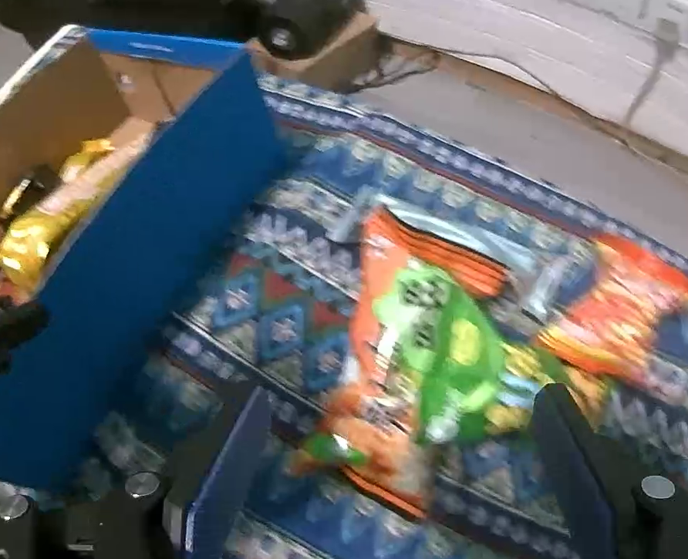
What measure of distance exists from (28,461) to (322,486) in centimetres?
18.3

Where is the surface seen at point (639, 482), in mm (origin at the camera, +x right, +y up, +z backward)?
(50, -36, -66)

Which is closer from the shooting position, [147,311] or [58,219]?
[58,219]

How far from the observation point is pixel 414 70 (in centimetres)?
92.8

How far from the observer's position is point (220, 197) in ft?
1.028

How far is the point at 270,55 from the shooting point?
0.846 m

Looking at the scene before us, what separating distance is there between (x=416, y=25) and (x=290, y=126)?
659 millimetres

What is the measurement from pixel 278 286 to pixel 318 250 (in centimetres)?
3.5

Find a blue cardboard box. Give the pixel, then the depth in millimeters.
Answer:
[136, 267], 266 millimeters

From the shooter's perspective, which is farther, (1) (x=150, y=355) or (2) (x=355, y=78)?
(2) (x=355, y=78)

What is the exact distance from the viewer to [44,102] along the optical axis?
0.355m

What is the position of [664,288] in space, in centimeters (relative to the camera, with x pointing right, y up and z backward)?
(18.5, -0.6, -23.1)

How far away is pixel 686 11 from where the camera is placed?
49.6 cm

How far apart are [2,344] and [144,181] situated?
13.2 centimetres

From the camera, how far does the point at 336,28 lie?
2.799ft

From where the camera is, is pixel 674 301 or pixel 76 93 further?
pixel 76 93

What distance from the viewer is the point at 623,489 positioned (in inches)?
2.58

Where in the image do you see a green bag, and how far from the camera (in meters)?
(453, 360), 0.224 meters

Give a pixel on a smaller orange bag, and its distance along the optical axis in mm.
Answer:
[622,306], 231 mm

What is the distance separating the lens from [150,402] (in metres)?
0.279
